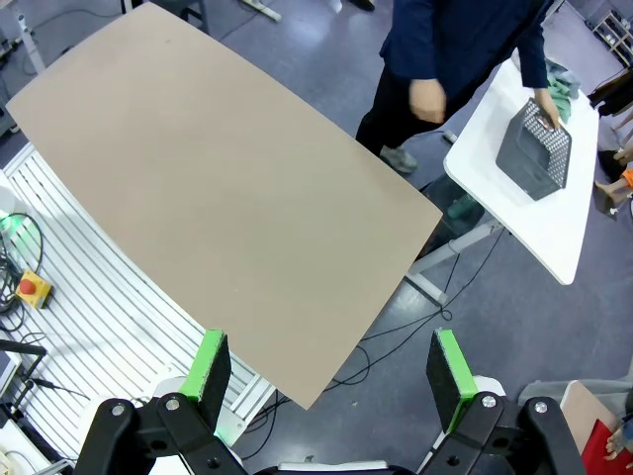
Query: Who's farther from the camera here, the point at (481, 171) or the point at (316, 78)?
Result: point at (316, 78)
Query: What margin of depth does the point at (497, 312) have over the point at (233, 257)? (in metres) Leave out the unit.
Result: 1.13
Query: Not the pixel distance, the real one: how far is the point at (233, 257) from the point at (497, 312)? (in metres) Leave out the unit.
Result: 1.71
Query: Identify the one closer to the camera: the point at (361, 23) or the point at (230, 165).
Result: point at (230, 165)
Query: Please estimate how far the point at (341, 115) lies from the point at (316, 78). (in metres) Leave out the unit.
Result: 0.32
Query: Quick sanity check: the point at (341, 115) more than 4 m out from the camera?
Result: No
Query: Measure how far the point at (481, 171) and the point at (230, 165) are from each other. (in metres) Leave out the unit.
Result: 0.73
